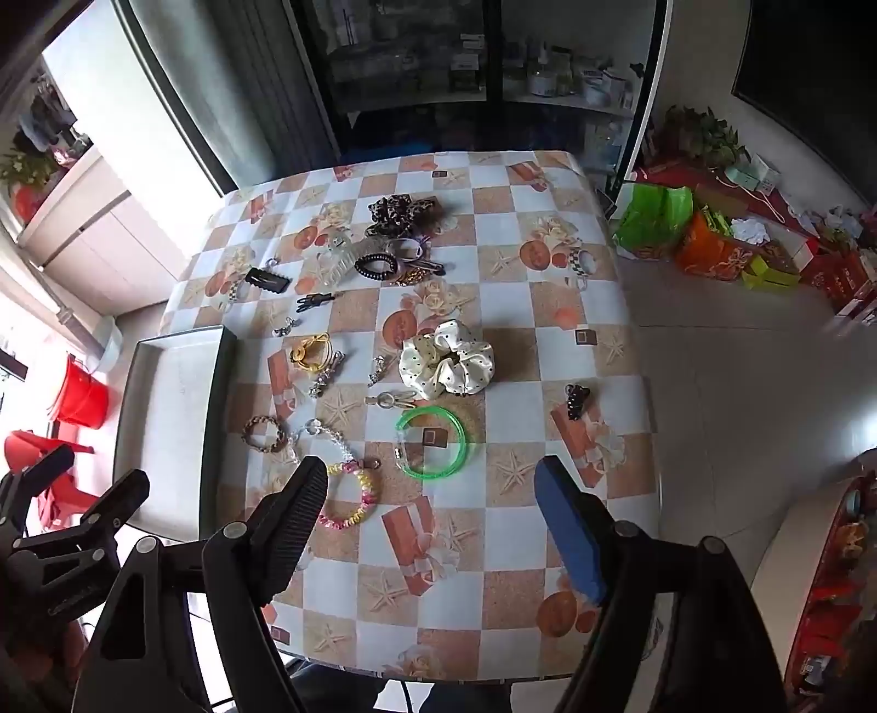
what is distance between the tray at pixel 169,434 and the cream scrunchie at pixel 427,367
I need it in centimeters.
Answer:
roughly 38.2 cm
Quick check: width of the cream scrunchie? I need it in centimeters.
Answer:
roughly 9.6 cm
